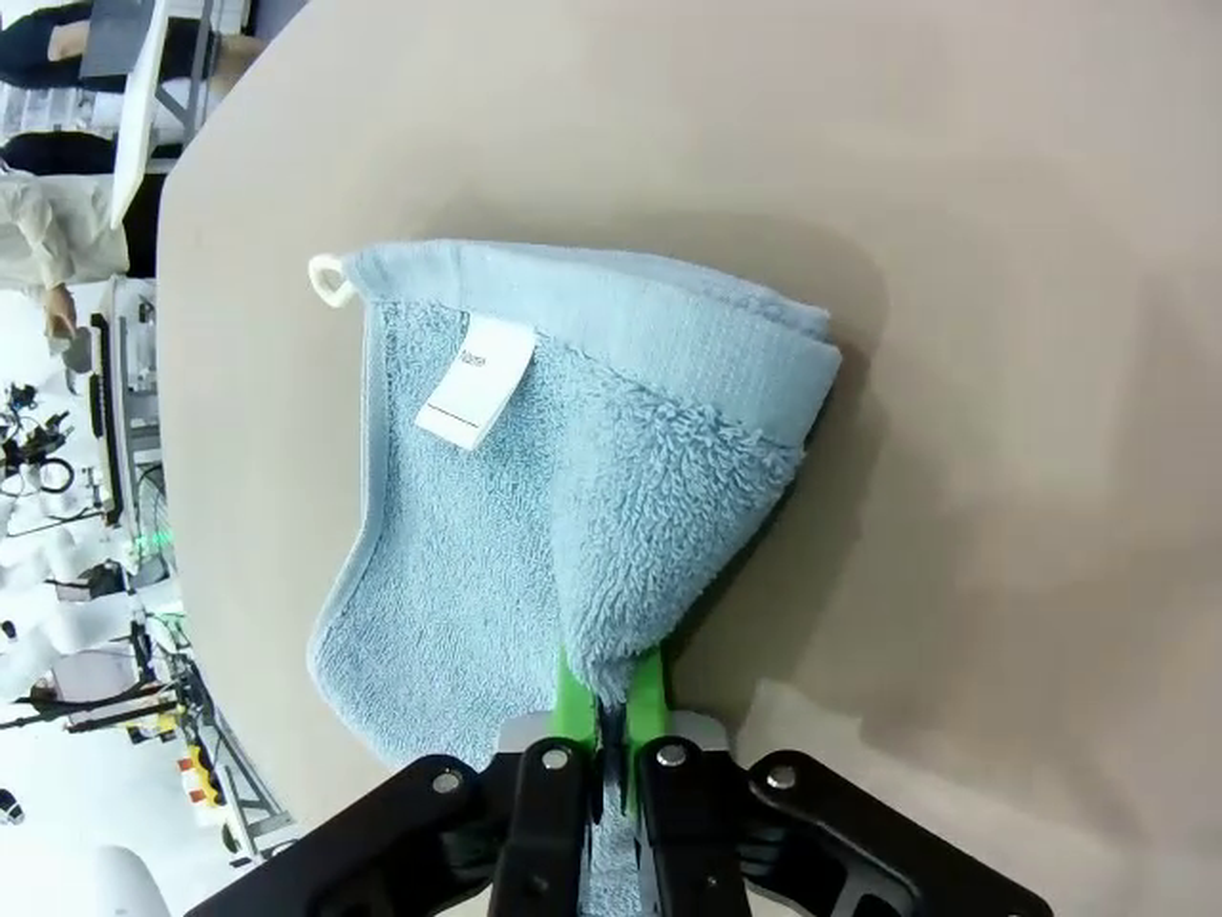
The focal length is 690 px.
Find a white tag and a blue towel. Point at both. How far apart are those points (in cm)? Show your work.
White tag: at (464, 405), depth ≈ 17.8 cm
Blue towel: at (642, 447), depth ≈ 13.6 cm
Offset across the image ≈ 4.6 cm
Depth offset = 17.8 − 13.6 = 4.2 cm
Distance = √(offset across the image² + depth offset²) = √(4.6² + 4.2²) = 6.2 cm
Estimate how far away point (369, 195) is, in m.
0.246
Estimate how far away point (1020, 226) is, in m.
0.097
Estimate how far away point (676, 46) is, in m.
0.139
